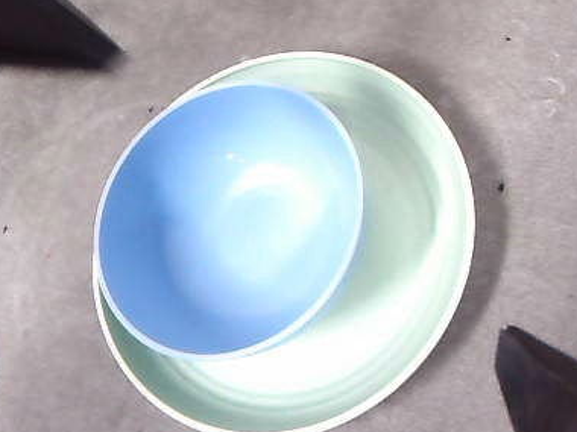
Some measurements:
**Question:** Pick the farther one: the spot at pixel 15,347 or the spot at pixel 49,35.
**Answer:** spot at pixel 15,347

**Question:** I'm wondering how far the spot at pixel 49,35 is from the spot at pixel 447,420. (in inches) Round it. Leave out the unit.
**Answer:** 9

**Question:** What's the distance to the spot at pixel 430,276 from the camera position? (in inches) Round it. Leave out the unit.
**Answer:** 13

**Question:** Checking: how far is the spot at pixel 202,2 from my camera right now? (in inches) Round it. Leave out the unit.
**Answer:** 17

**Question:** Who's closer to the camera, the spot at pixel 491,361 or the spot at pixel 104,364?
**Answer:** spot at pixel 491,361

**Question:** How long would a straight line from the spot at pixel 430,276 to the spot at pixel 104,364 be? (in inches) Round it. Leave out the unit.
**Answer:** 7

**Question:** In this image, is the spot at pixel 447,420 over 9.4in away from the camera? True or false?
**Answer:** True

